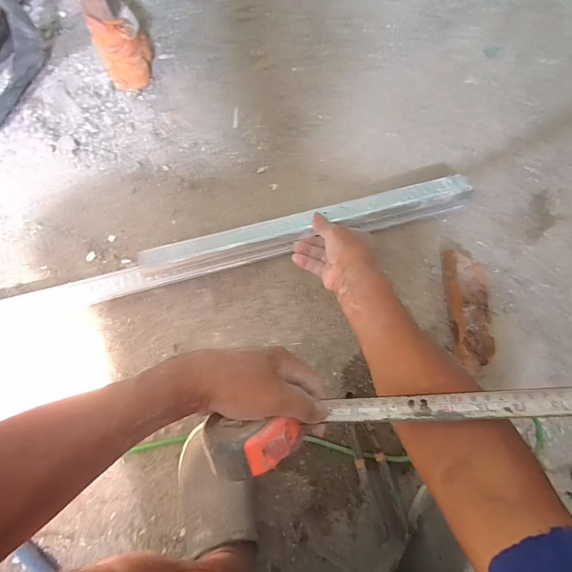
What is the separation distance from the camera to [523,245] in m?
0.591

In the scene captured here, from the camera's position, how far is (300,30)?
55.7 cm

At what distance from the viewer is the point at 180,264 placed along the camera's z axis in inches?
19.15

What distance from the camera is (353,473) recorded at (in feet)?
1.753

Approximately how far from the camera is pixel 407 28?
58.4cm

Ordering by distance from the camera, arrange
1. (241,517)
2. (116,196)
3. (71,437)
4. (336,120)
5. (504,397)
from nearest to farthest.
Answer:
(71,437) < (504,397) < (241,517) < (116,196) < (336,120)

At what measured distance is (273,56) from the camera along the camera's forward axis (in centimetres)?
54.5

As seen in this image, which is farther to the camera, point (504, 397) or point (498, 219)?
point (498, 219)

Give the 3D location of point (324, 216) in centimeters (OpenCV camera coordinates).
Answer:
(5.5, -9.9, 49.5)

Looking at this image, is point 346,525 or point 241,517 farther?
point 346,525

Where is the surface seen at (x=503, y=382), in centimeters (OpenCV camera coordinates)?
(35.0, 15.6, 55.7)

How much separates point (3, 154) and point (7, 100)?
0.249 ft

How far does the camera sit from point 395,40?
0.581 metres

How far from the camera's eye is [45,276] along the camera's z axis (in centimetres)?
49.3

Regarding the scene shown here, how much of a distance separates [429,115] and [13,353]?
744 mm

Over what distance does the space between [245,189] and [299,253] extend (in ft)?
0.446

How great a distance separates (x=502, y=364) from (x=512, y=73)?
51.5 centimetres

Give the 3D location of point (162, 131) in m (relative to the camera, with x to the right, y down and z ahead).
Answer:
(-0.183, -0.230, 0.515)

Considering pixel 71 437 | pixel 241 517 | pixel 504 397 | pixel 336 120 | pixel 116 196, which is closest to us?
pixel 71 437

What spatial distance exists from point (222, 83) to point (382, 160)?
0.914 feet

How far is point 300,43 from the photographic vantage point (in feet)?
1.822

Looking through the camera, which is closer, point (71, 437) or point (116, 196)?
point (71, 437)

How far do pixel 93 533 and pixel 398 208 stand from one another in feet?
2.059
